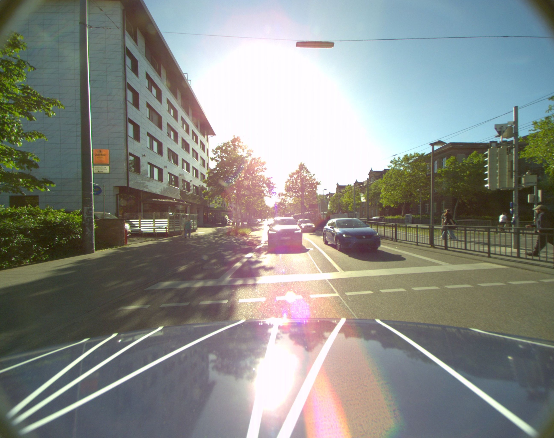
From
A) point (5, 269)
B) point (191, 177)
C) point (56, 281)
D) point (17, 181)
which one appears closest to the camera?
point (56, 281)

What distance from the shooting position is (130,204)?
2083 cm

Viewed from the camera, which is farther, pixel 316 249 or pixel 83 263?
pixel 316 249

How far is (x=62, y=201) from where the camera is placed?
1584cm

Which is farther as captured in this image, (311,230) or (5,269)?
(311,230)

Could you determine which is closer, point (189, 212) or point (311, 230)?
point (311, 230)

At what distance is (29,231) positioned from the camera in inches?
276

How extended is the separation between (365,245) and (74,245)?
13087 millimetres

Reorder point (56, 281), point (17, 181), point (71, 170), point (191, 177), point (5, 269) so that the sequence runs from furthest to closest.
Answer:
point (191, 177), point (71, 170), point (17, 181), point (5, 269), point (56, 281)

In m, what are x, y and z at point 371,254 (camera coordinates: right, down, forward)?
(4.08, 1.43, 8.50)

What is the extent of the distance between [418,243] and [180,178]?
1091 inches

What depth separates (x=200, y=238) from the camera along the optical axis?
16.6m

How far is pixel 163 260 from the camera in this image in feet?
26.3

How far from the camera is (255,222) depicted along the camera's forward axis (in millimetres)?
49111

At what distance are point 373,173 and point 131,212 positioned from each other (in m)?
74.0

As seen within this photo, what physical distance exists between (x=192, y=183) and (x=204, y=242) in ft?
69.3

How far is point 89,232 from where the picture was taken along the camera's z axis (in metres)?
8.73

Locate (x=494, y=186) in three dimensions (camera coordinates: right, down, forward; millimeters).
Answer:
(8420, -1332, 7563)

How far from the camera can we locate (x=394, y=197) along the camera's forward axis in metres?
42.8

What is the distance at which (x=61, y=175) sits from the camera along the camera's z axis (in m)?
15.8

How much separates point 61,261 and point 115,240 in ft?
9.97

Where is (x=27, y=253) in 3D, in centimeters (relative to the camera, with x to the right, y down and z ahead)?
(-892, 116, 692)

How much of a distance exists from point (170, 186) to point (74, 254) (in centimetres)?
1671
